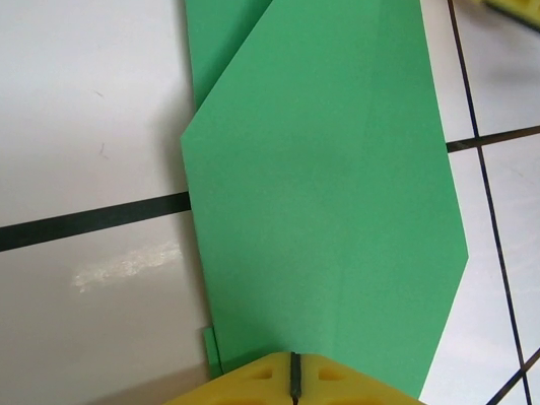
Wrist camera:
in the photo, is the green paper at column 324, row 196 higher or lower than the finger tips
higher
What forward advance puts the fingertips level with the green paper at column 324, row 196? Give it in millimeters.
28
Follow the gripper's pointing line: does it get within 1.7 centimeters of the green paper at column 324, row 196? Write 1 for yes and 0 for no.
0
